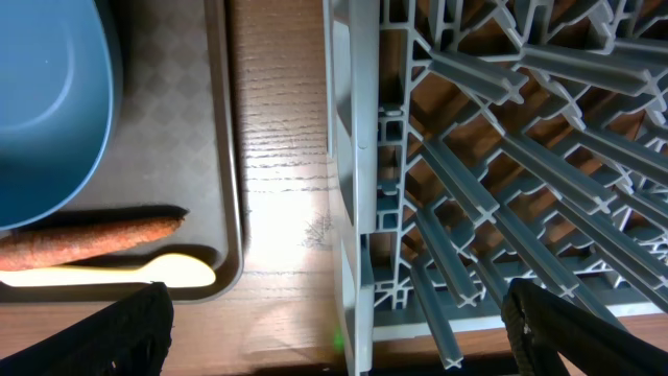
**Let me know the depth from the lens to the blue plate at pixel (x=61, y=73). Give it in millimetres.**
Approx. 190mm.

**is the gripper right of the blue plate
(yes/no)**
Yes.

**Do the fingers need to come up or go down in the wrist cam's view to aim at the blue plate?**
Up.

